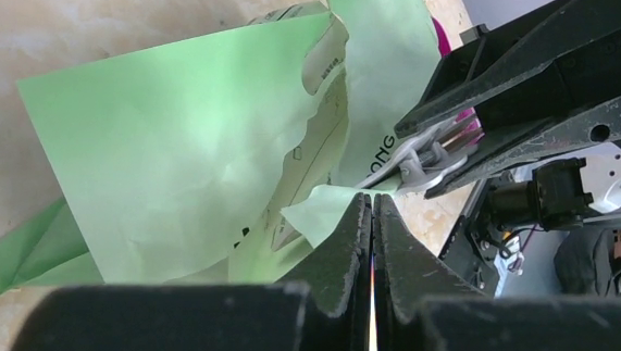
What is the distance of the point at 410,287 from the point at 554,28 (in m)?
0.16

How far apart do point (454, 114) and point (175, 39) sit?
0.763 feet

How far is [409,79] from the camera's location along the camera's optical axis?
0.23 metres

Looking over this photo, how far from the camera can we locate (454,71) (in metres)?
0.23

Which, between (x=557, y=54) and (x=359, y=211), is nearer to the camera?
(x=359, y=211)

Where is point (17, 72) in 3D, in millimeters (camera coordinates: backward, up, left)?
(-273, 57, 158)

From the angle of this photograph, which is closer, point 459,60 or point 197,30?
point 459,60

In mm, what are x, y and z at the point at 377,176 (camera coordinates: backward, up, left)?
(-199, 0, -29)

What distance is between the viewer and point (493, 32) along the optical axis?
22.5 cm

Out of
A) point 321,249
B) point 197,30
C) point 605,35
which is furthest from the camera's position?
point 197,30

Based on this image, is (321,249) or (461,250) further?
(461,250)

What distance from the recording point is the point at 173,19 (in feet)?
1.15

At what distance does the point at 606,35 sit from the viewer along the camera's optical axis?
0.598 ft

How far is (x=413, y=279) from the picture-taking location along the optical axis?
8.0cm

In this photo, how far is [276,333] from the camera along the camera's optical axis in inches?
1.30

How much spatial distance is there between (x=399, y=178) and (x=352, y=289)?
130 mm

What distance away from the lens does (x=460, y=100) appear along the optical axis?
18.8cm

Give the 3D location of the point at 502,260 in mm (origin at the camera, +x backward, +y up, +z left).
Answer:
(-649, -122, -275)

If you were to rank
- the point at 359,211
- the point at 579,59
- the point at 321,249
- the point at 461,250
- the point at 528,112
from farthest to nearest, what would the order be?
the point at 461,250
the point at 528,112
the point at 579,59
the point at 359,211
the point at 321,249

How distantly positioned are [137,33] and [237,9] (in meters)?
0.10

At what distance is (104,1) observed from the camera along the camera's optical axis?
0.31 meters

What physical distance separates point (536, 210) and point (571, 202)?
5.9 cm
